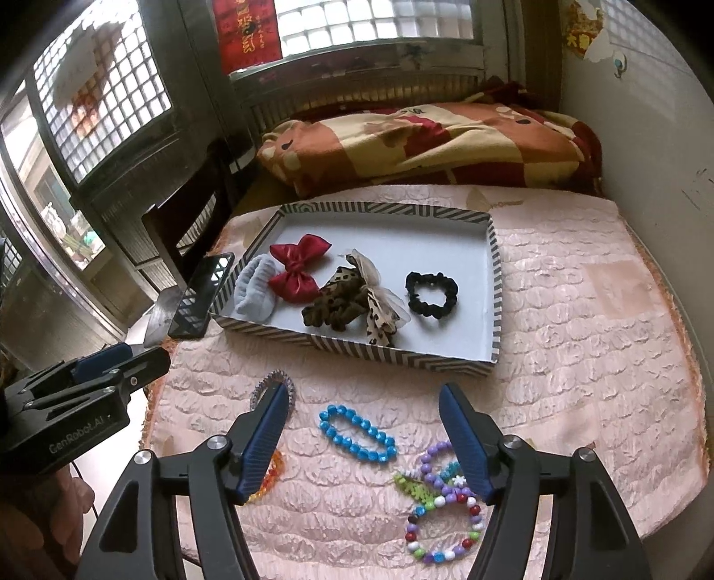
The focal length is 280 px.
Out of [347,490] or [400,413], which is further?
[400,413]

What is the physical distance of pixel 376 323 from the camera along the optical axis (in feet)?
0.85

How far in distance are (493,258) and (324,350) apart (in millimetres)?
222

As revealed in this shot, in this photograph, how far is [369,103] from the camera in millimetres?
537

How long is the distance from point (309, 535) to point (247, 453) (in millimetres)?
186

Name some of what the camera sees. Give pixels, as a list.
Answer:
- glass-block windows (103, 89)

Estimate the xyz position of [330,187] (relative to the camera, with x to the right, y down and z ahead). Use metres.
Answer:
(-0.051, -0.219, 0.433)

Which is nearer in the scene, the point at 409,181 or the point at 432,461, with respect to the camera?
the point at 432,461

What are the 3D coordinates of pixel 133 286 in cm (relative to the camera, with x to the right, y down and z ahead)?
(-167.4, -21.5, 151.0)

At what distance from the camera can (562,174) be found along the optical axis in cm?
35.6

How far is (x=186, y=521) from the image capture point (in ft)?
0.61

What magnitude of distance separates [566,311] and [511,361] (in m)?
0.11

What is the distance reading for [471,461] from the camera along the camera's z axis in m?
0.08

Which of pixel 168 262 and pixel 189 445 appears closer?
pixel 189 445

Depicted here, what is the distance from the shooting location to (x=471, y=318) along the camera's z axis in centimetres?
28.0

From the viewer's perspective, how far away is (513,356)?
248mm

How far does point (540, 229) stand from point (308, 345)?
1.247ft

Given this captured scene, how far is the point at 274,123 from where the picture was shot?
0.58 m
